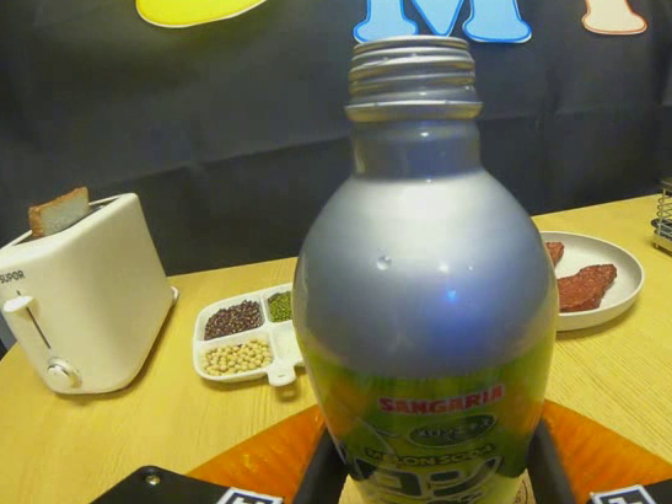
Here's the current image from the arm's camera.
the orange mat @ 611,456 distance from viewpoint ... 7.8 centimetres.
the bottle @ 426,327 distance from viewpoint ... 7.2 centimetres.
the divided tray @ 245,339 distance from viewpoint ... 36.0 centimetres.
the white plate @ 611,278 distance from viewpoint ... 33.2 centimetres.
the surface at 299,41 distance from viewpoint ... 55.8 centimetres.
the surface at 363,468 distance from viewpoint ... 10.0 centimetres.
